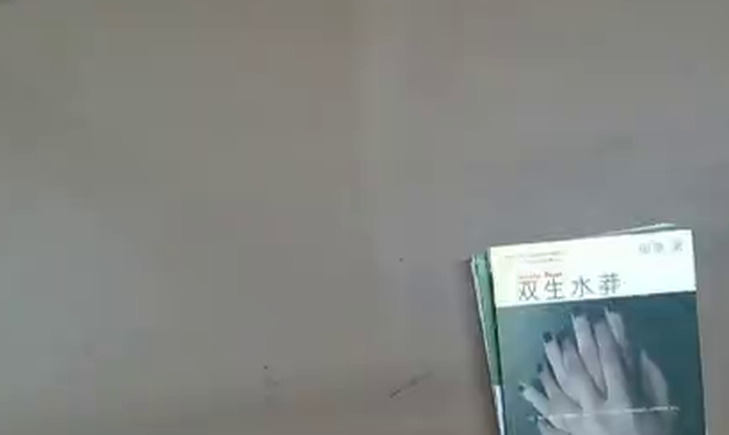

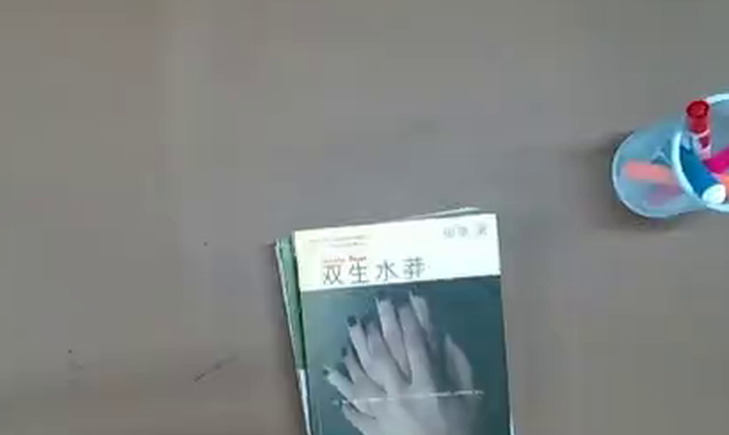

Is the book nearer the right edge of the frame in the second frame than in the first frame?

no

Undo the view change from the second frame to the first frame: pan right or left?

right

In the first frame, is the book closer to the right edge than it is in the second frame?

yes

